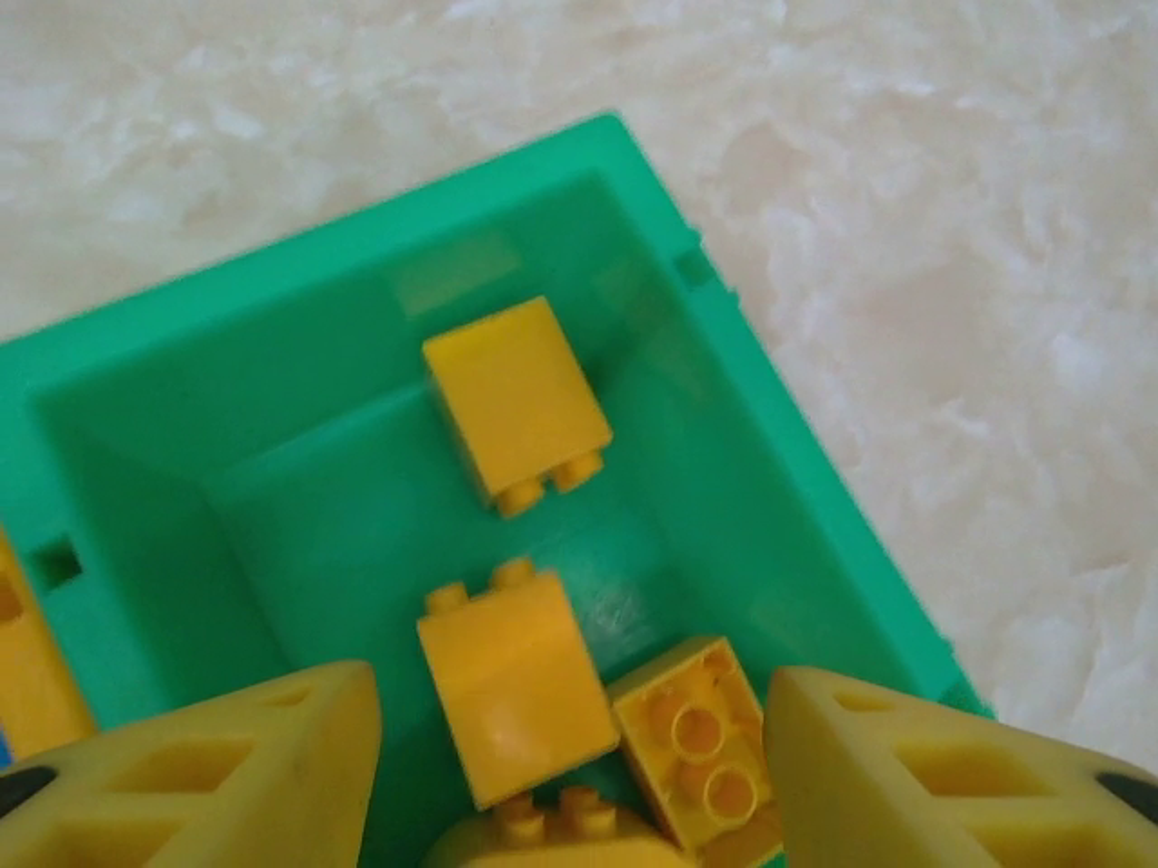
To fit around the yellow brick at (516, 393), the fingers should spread 3.2 cm.
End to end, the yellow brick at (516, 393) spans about 4.5 cm.
